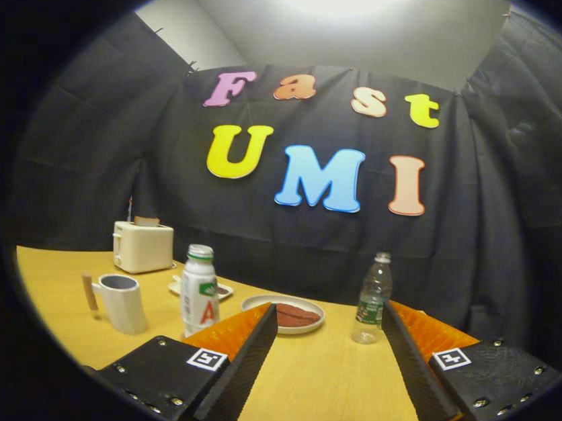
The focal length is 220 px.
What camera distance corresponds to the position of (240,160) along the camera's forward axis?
3.233 ft

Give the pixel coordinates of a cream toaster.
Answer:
(142, 246)

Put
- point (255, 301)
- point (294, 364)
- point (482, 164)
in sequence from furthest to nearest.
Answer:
point (482, 164) > point (255, 301) > point (294, 364)

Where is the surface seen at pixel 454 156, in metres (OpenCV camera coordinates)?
(0.760, -0.302, 0.738)

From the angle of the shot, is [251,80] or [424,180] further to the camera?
[251,80]

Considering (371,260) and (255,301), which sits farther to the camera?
(371,260)

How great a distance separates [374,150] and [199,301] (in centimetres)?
88.1

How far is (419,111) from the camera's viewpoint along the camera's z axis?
32.63 inches

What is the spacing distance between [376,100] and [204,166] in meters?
0.917

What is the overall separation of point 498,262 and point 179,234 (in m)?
1.380

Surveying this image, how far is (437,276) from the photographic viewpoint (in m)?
0.678

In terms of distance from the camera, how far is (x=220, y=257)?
936 mm

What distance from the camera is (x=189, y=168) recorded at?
105.3 centimetres

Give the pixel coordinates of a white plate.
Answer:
[254,302]

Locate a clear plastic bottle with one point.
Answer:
(372, 299)

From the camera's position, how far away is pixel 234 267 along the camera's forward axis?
35.90 inches

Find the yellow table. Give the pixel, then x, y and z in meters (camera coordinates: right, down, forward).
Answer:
(314, 379), at (0.029, 0.289, 0.233)

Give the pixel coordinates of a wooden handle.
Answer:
(90,293)

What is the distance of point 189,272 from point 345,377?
299 mm

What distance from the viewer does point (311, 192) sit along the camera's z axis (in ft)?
2.880

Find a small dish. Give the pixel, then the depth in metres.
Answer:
(223,289), 0.599 metres

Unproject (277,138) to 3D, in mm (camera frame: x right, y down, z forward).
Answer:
(-30, -373, 959)

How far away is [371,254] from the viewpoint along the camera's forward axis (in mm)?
783
